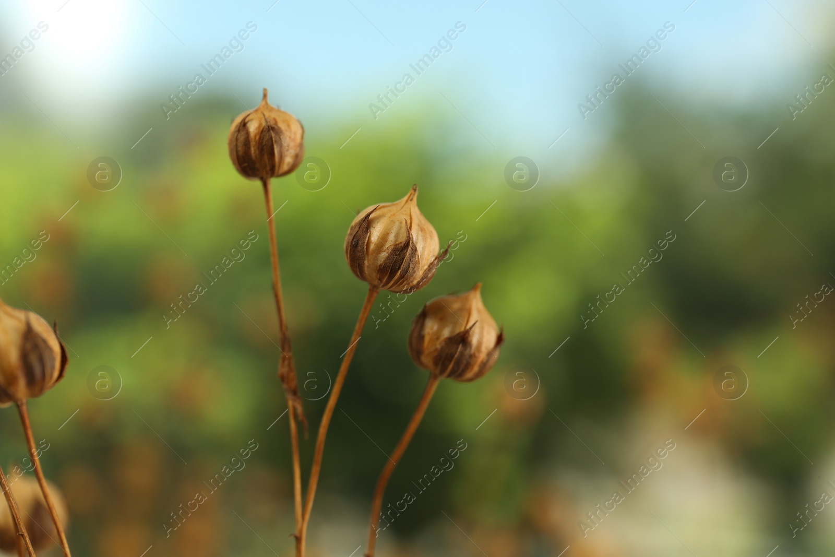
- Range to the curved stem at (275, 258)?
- 0.066 m
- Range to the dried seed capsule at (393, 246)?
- 0.066 m
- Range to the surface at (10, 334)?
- 0.057 m
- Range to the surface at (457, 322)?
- 0.072 m
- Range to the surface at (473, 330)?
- 0.072 m
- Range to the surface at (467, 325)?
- 0.072 m
